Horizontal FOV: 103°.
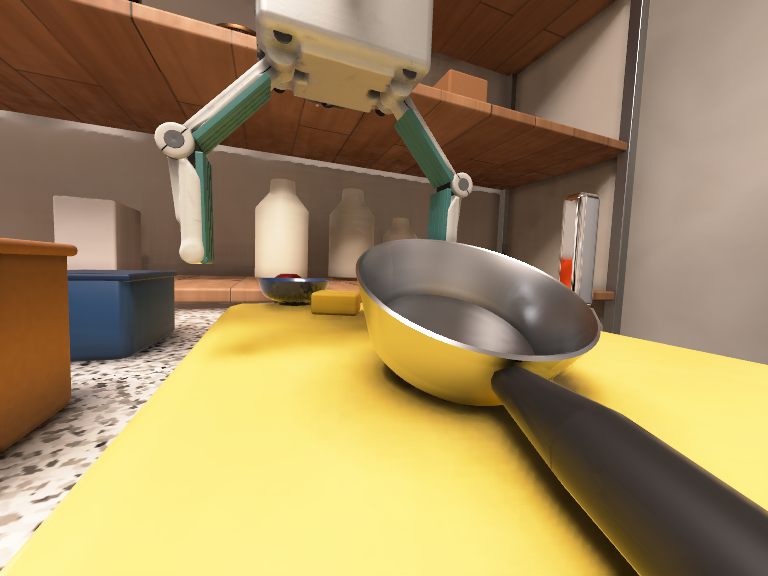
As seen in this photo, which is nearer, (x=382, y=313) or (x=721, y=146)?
(x=382, y=313)

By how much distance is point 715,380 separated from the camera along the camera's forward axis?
0.18 meters

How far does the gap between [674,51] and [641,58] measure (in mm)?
657

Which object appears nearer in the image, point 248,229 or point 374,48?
point 374,48

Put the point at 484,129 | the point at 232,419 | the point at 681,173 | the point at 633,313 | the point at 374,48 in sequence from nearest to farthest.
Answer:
1. the point at 232,419
2. the point at 374,48
3. the point at 484,129
4. the point at 681,173
5. the point at 633,313

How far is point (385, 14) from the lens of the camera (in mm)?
169

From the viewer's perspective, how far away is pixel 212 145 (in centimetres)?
17.5

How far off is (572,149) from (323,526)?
44.33 inches

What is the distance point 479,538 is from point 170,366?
271 millimetres

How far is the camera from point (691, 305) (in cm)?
120.4

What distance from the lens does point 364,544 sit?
64mm

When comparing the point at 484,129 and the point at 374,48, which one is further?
the point at 484,129

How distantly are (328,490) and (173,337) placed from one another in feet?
1.15

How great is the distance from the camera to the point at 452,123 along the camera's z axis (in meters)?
0.78

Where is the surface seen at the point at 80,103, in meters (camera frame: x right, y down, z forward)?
(-0.745, -0.453, 0.748)

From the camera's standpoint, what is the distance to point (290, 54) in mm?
168

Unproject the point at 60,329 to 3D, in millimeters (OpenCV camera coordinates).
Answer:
(-179, 23, 168)

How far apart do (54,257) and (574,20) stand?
151.7 cm

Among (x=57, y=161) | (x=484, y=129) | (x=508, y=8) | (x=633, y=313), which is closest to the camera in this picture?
(x=484, y=129)

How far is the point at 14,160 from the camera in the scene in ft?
2.77

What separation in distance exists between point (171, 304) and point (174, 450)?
0.32m

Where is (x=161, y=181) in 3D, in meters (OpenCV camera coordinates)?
(-0.707, -0.338, 0.968)

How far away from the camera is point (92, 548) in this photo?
6.2 cm
